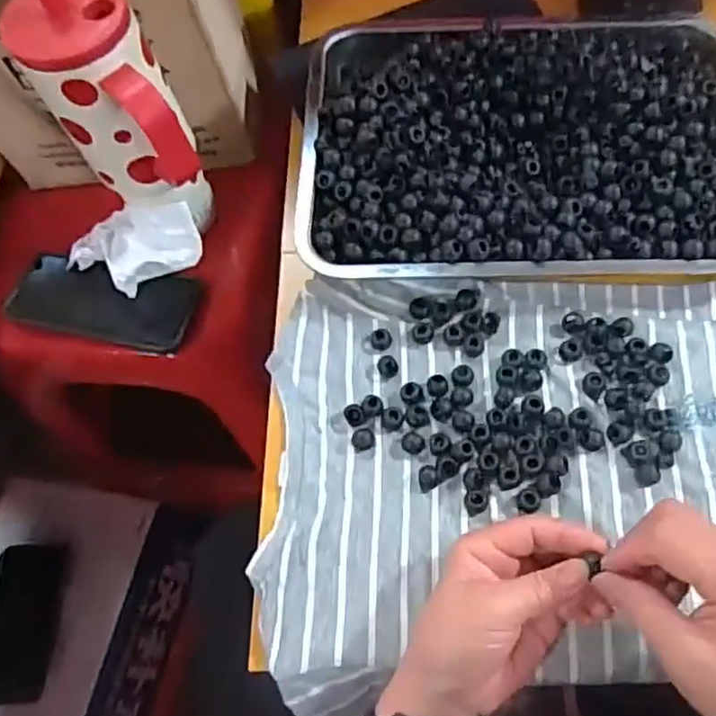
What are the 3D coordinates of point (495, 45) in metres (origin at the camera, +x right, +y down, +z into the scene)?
(0.111, -0.249, 0.553)

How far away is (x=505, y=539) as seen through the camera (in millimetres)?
386

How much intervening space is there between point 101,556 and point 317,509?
0.479 m

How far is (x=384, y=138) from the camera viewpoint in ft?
1.669

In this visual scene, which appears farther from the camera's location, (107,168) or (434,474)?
(107,168)

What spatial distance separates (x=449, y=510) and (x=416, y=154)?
0.253 meters

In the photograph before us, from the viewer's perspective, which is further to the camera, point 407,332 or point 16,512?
point 16,512

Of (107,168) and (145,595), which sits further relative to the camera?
(145,595)

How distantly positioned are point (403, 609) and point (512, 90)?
397 mm

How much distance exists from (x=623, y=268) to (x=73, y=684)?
695 millimetres

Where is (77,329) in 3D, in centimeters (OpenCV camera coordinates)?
(-24.4, -2.4, 64.6)

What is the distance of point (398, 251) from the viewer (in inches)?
19.35

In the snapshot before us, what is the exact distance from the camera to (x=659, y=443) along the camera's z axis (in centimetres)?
43.7

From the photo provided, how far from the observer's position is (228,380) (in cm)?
69.9

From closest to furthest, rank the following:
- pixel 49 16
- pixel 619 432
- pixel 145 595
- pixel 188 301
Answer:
pixel 619 432
pixel 49 16
pixel 188 301
pixel 145 595

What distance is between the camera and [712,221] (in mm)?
461

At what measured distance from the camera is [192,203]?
62.8 cm

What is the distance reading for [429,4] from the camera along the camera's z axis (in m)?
0.656

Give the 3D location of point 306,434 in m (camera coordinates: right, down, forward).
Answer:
(-0.033, 0.053, 0.480)

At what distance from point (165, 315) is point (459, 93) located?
0.328m

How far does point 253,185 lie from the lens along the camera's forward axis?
27.95 inches

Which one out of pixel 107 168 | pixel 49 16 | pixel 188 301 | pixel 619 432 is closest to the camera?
pixel 619 432

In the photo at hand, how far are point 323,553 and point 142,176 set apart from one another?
338 mm
